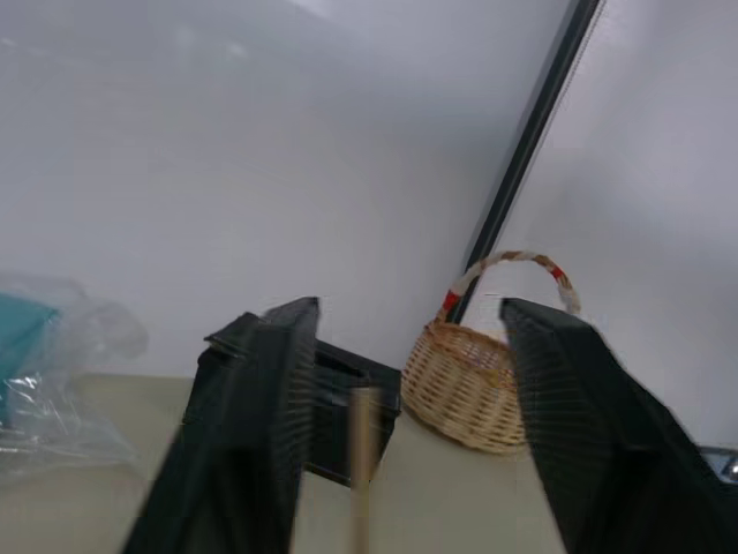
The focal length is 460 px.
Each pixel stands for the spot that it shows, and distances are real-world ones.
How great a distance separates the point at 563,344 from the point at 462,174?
717 mm

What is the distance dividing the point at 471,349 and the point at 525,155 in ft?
1.125

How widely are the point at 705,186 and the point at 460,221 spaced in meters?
0.471

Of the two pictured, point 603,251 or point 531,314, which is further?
point 603,251

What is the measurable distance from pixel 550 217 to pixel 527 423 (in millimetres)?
767

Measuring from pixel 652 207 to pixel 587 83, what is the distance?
26.0cm

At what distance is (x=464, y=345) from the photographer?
67.0 cm

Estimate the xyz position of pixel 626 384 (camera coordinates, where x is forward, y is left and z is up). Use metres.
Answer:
(0.068, -0.039, -0.016)

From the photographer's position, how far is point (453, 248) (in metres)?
0.782

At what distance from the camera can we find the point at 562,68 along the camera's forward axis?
2.362ft

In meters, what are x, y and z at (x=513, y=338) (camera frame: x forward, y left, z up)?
(0.095, -0.030, -0.013)

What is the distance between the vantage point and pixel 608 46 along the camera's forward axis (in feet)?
2.339

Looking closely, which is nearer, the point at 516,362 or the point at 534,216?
the point at 516,362

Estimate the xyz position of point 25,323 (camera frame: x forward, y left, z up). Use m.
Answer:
(0.384, 0.293, -0.038)

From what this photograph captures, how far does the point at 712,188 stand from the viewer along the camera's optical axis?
0.831m

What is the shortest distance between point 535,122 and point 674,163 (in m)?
0.278

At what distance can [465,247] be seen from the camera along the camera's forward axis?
2.585 ft

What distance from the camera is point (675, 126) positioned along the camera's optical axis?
779 mm

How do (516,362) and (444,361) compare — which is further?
(444,361)

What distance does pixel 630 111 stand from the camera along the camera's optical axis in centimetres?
75.5

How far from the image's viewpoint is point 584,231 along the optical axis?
804 mm
